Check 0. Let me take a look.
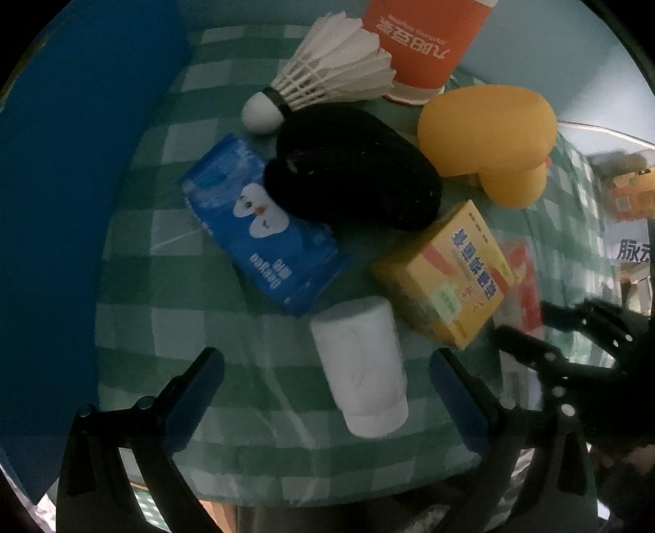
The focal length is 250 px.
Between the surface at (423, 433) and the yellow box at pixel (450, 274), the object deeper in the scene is the surface at (423, 433).
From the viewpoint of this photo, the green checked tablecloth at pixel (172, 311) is 13.5 cm away.
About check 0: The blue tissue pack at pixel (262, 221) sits 12.3 cm from the camera.
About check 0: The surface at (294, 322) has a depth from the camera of 14.7 cm.
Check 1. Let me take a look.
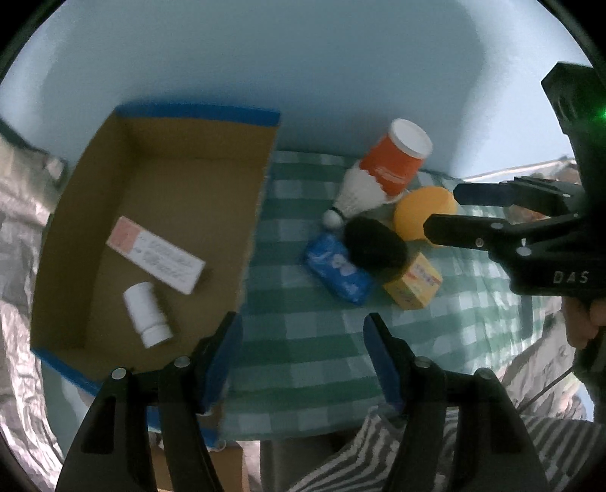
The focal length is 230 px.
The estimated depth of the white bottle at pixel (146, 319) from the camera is 19.5 cm.
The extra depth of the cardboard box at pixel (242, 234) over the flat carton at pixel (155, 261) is 5.1 cm.
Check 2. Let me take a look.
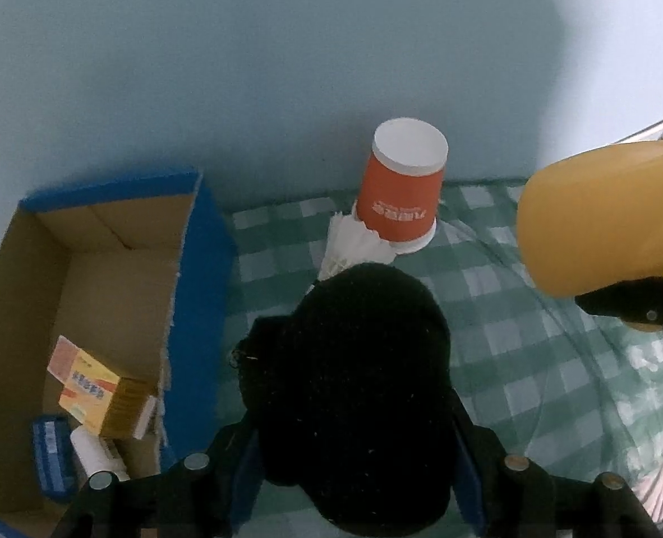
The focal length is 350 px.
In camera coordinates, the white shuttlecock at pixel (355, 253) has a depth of 29.8 cm.
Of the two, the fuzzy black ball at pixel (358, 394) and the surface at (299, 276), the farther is the surface at (299, 276).
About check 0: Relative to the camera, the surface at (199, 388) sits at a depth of 8.1 cm.
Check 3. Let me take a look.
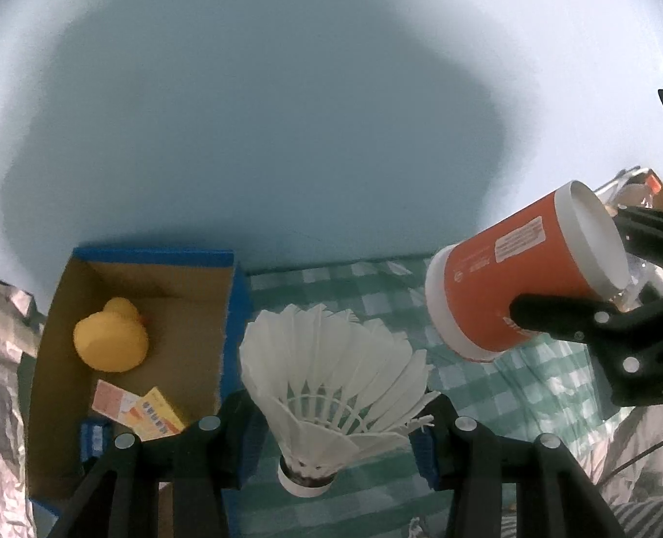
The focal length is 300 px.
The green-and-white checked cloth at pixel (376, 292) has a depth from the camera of 38.4 cm.
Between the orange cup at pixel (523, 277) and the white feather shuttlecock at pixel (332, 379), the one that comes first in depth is the white feather shuttlecock.
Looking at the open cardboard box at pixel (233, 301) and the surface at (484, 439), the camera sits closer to the surface at (484, 439).
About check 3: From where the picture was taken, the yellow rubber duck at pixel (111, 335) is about 24.9 cm away.
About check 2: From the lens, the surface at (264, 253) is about 33.6 cm away.
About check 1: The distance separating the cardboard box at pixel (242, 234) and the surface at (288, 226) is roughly 5.8 cm.
